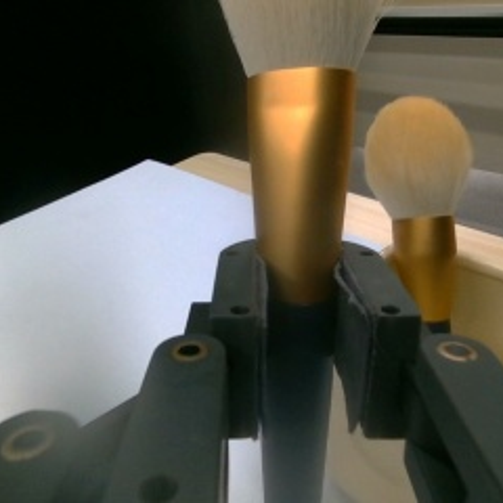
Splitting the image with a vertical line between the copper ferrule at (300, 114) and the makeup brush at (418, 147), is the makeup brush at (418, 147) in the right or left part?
right
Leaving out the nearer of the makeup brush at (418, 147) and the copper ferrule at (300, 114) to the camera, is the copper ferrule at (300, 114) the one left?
no
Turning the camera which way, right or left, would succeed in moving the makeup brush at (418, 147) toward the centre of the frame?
right
